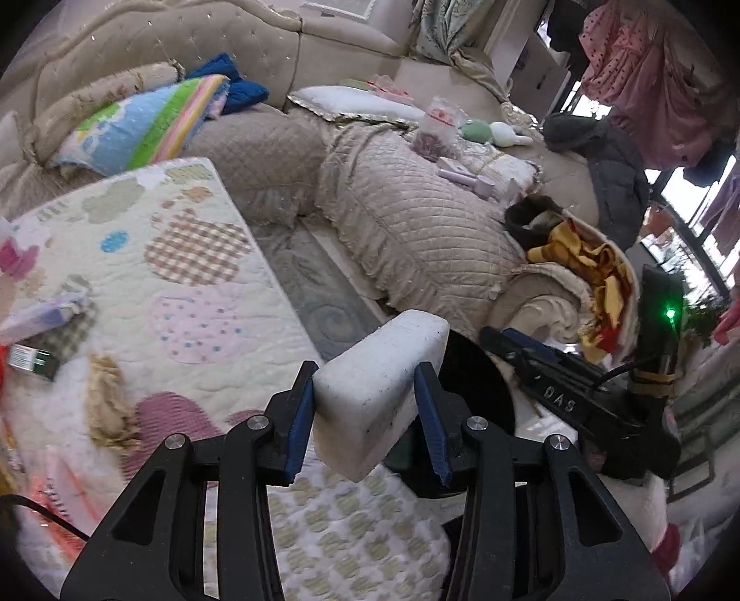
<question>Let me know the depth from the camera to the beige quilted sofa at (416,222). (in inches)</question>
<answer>Close to 30.9 in.</answer>
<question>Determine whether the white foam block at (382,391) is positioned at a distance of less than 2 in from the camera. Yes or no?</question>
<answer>no</answer>
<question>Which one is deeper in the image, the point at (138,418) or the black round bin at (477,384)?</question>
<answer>The black round bin at (477,384) sits farther back.</answer>
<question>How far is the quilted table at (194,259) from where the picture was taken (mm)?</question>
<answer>Depth: 265 mm.</answer>
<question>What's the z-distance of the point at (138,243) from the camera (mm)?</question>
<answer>Looks like 252 mm.</answer>
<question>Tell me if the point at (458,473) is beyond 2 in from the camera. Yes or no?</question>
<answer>yes</answer>
